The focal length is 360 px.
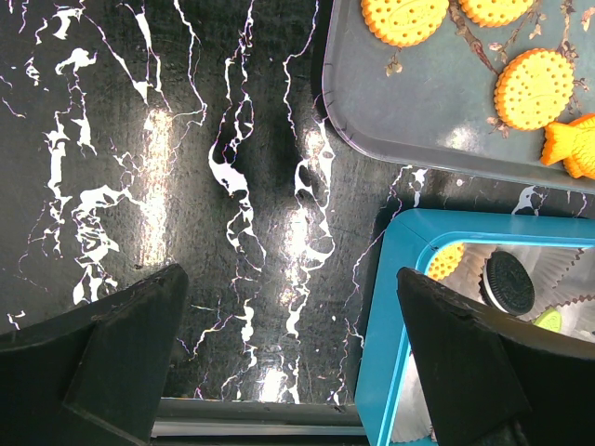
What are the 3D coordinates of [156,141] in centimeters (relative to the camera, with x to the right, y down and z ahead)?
(-8.5, -5.1, 21.5)

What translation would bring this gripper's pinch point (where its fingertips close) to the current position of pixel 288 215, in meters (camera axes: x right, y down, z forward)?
(-0.005, -0.027, 0.092)

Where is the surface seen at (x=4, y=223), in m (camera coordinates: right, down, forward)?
(-0.179, -0.002, 0.217)

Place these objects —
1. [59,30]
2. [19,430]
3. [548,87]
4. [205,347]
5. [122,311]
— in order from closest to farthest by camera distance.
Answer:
[19,430]
[122,311]
[59,30]
[548,87]
[205,347]

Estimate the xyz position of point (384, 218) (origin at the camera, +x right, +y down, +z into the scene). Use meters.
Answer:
(0.059, -0.005, 0.251)

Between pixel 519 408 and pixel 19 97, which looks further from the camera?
pixel 19 97

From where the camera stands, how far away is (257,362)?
0.898 ft

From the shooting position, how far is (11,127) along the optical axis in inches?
7.95

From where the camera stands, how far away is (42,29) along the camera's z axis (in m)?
0.190

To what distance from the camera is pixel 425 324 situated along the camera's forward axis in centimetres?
12.0

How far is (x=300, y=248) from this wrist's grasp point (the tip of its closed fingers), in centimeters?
10.0

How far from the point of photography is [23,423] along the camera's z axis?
62mm

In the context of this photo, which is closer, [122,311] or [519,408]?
[519,408]

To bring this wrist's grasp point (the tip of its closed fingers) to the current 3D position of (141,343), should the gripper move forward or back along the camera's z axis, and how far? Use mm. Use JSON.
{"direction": "back", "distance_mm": 44}

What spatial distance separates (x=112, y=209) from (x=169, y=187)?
38 millimetres

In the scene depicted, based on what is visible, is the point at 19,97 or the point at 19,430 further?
the point at 19,97

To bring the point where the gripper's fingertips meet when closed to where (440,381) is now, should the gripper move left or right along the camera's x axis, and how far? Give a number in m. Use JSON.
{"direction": "right", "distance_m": 0.044}

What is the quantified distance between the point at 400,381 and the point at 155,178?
19.7cm

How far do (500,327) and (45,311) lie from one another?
0.877 feet

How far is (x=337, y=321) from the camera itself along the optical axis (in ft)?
0.892

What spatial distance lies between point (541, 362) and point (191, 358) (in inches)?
9.66

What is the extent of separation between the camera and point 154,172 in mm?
220

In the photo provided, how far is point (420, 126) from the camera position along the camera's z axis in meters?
0.230

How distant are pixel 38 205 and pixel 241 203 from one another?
12.2 cm

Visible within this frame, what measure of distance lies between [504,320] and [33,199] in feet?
0.815

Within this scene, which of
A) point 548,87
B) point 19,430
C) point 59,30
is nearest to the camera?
point 19,430

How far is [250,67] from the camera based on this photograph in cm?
20.9
